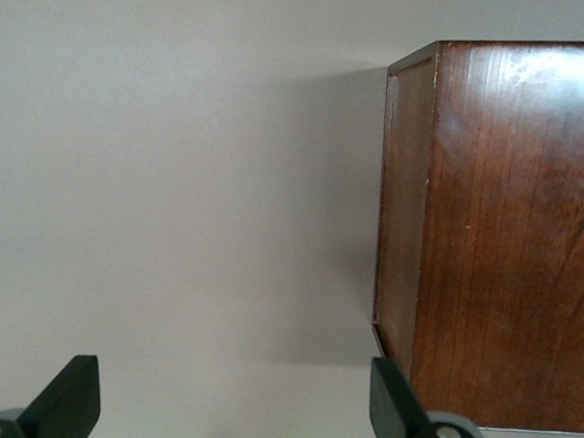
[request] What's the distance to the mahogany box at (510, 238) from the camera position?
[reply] That's 38.8 cm.
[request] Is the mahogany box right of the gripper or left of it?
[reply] The answer is right.
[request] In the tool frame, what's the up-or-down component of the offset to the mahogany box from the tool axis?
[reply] Should be 1.6 cm up.
